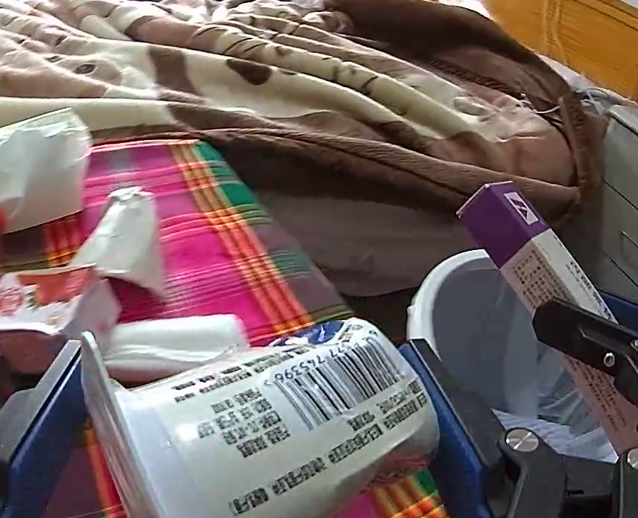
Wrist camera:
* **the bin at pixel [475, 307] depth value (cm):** 41.4
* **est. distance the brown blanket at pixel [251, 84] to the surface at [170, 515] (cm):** 71.9
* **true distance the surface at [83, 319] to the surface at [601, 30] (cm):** 151.7
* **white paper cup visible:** Yes
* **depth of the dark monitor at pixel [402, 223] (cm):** Not in view
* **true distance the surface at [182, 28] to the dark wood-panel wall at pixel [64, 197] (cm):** Not found
